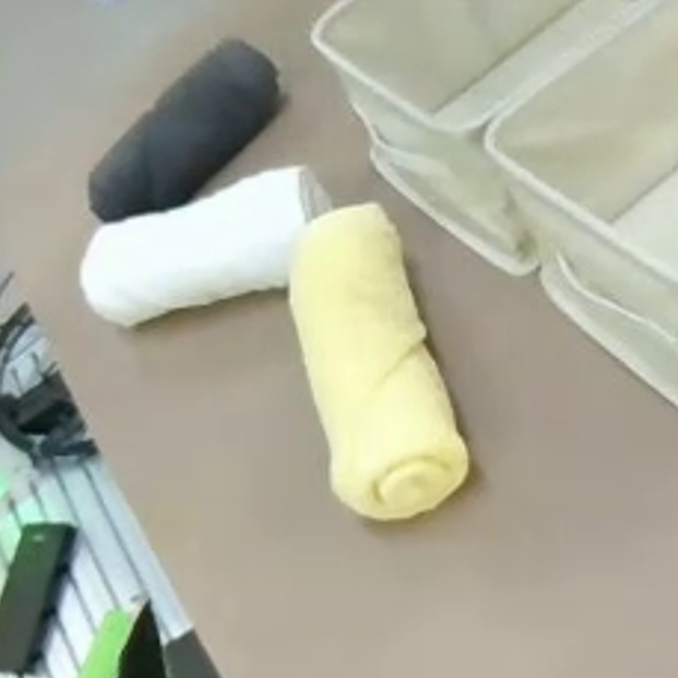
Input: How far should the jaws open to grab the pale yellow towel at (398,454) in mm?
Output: Approx. 81 mm.
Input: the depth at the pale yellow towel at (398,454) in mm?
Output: Approx. 626 mm.
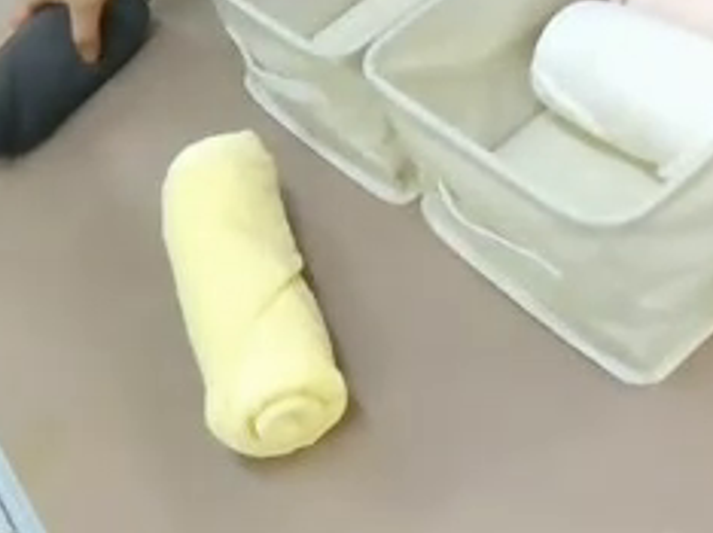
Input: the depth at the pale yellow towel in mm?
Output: Approx. 626 mm.
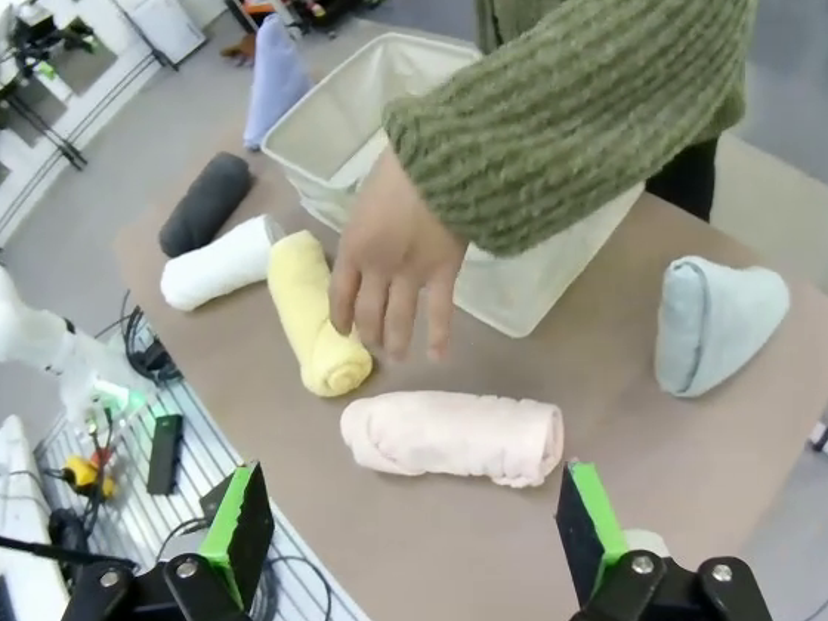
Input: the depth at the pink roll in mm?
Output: Approx. 508 mm.
